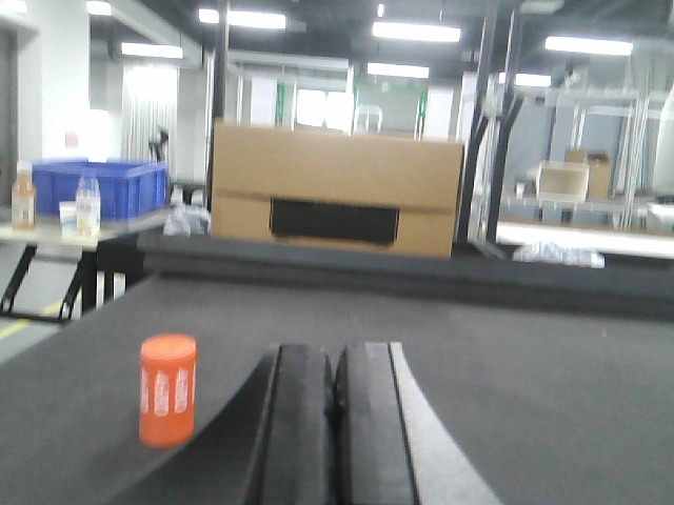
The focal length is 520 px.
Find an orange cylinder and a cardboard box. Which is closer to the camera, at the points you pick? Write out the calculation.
Orange cylinder: at (166, 355), depth ~ 42.0 cm
Cardboard box: at (331, 174), depth ~ 92.6 cm
Compare the depths: 42.0 < 92.6
Closer to the camera: orange cylinder
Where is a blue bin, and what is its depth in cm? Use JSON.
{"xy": [132, 186], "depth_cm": 148.1}
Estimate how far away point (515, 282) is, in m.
0.905
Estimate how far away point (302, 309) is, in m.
0.806
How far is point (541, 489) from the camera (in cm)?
41.2
